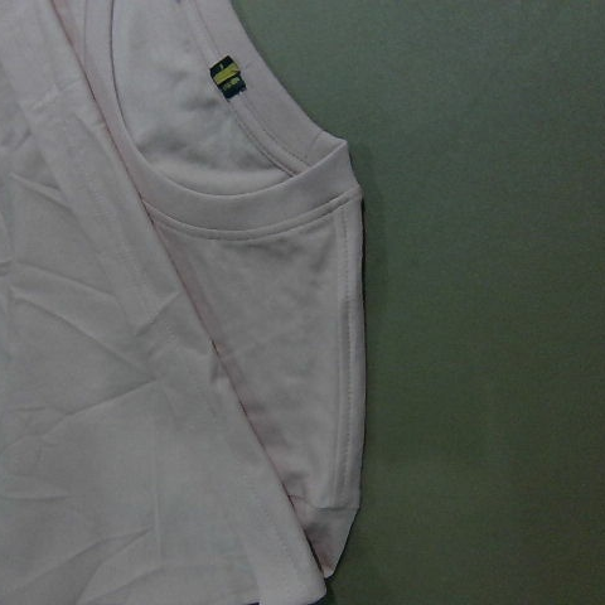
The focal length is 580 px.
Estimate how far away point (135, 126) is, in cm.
28.6
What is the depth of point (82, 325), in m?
0.30
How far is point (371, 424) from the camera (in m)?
0.25
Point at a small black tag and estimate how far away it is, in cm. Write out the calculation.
Position in the image: (226, 74)
Opposite edges: (218, 62), (239, 92)
Span in pixels = sqrt((239 - 218)^2 + (92 - 62)^2) = 37 px
Actual span: about 1.8 cm
Distance from the camera = focal length * actual span / span in pixels = 580 * 1.8 / 37 = 28.2 cm
